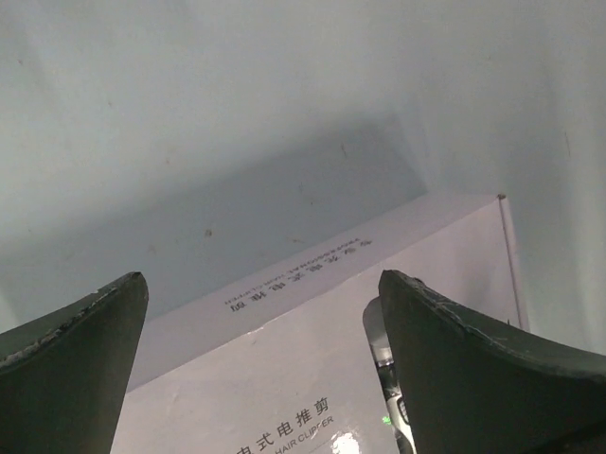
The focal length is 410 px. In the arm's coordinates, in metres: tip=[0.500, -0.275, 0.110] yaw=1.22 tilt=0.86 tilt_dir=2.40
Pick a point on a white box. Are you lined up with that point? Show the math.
White box: at (253, 358)
Going straight down, the gripper lands at: (197, 247)
Gap right in the image ≈ 0.011 m
Gap up in the image ≈ -0.046 m
Image right, in the arm's axes = (cos(yaw), sin(yaw)) = (cos(1.22), sin(1.22)) = (0.344, 0.939)
Image up, in the arm's axes = (-sin(yaw), cos(yaw)) = (-0.939, 0.344)
Move = gap right · image right + gap up · image up = 0.011 · (0.344, 0.939) + (-0.046) · (-0.939, 0.344) = (0.047, -0.005) m
Target = tip + move = (0.500, -0.275) + (0.047, -0.005) = (0.547, -0.280) m
Distance to move = √(0.047² + (-0.005)²) = 0.047 m
Lined up (within 0.02 m)? 0.047 ≥ 0.02, so no
